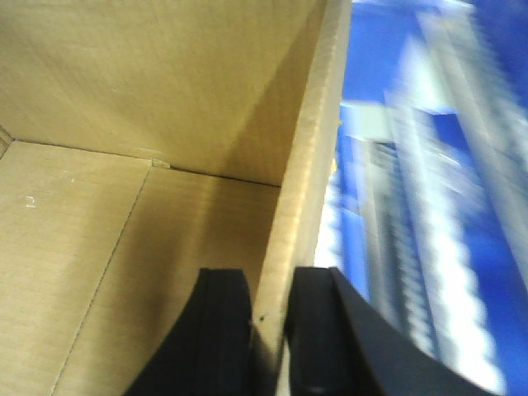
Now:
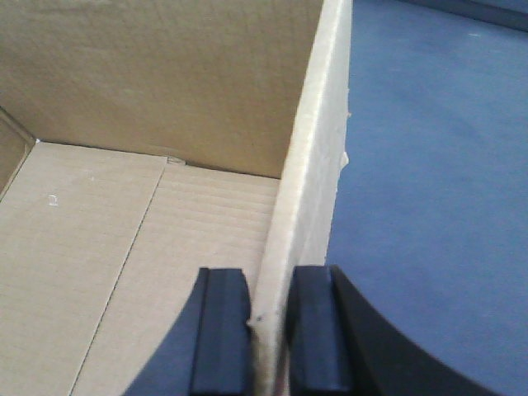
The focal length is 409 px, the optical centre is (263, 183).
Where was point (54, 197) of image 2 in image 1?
[32, 199]
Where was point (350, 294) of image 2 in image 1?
on the gripper
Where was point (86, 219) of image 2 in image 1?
[68, 222]
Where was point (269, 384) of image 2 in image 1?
moved
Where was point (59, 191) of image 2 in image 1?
[40, 191]
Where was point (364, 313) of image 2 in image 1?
on the gripper
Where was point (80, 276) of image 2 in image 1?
[59, 284]
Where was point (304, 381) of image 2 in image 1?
on the gripper
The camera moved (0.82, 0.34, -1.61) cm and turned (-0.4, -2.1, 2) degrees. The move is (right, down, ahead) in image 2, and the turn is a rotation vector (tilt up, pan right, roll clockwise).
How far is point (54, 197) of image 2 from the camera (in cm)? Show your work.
In image 1: (32, 199)
Lens distortion: small
Without the rotation = (32, 199) rotated by (0.4, 2.1, -2) degrees = (52, 203)
Disparity in y = 203 - 197 = 6 px, too small to triangulate
Depth ≈ 36.3 cm
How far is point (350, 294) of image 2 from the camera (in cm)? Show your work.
In image 1: it moves with the camera, so can't triangulate
Depth ≈ 9.2 cm
